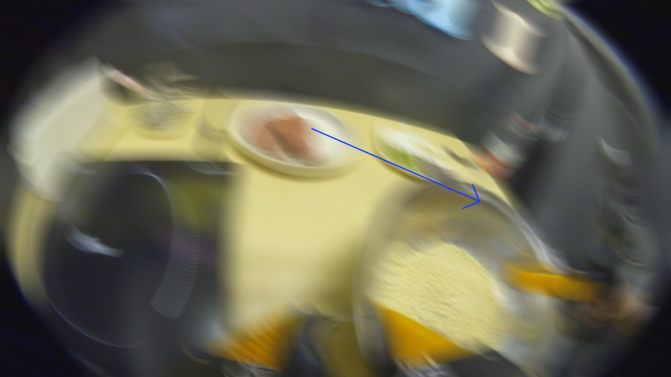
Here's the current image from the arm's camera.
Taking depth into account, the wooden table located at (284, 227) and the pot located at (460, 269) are 22.4 cm apart.
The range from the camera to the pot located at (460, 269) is 22.3 cm.
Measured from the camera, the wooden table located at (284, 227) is 26.6 cm away.
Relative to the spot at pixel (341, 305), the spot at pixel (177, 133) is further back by 11.7 cm.
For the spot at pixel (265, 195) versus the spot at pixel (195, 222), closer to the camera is the spot at pixel (195, 222).
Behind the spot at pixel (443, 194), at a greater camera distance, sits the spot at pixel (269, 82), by 27.4 cm.
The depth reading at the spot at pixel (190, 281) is 12.7 cm.
